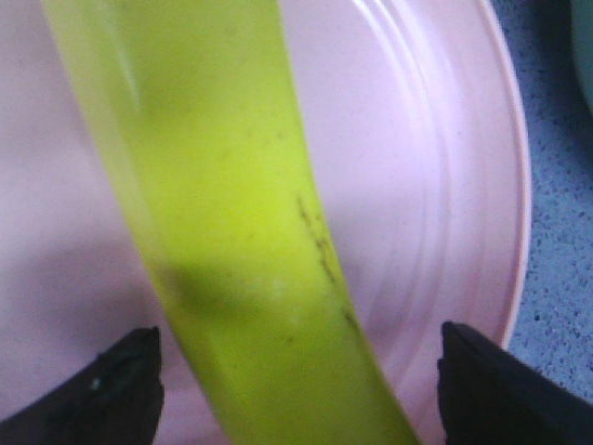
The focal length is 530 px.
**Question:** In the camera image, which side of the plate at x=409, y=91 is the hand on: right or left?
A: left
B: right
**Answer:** A

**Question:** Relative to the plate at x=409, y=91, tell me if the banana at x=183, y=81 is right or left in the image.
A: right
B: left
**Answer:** B

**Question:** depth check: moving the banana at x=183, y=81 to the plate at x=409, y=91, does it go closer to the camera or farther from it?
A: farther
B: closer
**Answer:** A

